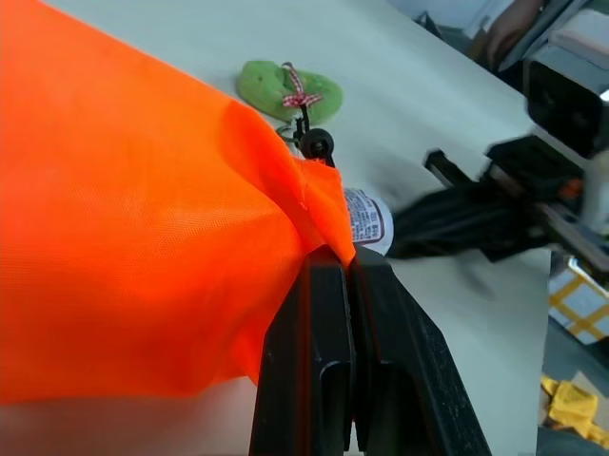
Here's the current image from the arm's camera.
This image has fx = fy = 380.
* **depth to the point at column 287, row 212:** 10.3 cm
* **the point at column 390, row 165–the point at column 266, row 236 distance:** 19.0 cm
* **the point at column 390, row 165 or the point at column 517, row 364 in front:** the point at column 517, row 364
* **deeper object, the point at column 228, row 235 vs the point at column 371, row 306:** the point at column 228, row 235
